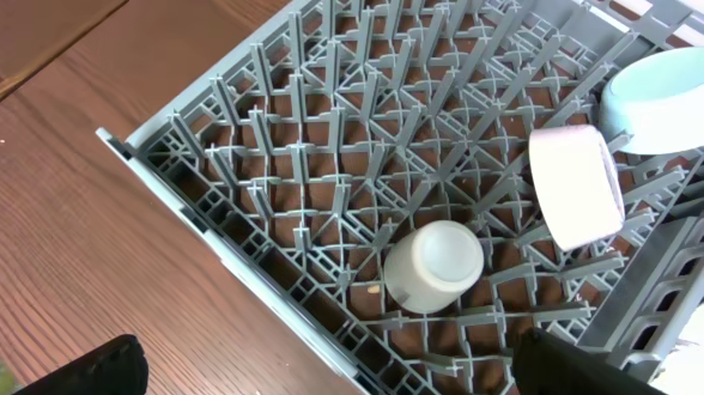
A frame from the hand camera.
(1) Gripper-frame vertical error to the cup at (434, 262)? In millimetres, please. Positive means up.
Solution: -90
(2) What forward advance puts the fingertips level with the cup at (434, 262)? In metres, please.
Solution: 0.179
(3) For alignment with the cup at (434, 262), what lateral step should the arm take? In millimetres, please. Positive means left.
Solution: -84
